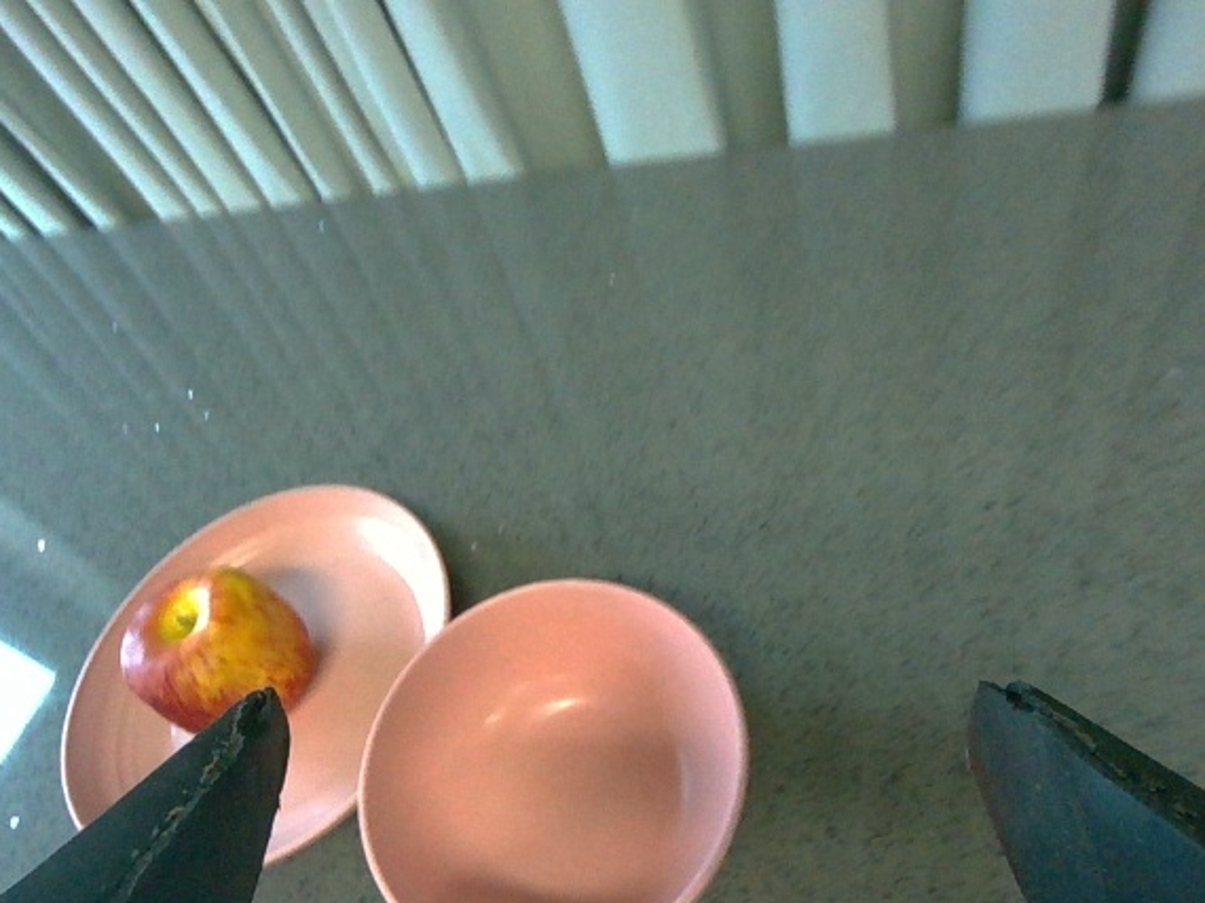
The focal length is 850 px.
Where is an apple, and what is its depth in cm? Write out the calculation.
Position in the image: (216, 639)
Edge pixels: (124, 671), (304, 624)
Span in the image = √((304 − 124)² + (671 − 624)²) = 186 px
Real span ≈ 8.0 cm
Depth = focal length × real span / span in the image = 850 × 8.0 / 186 = 36.6 cm
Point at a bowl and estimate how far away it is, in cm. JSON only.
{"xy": [554, 777], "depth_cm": 33.1}
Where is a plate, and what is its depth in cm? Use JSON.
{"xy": [343, 550], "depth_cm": 45.1}
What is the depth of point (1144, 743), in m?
0.276
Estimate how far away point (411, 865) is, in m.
0.295
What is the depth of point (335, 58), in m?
0.562
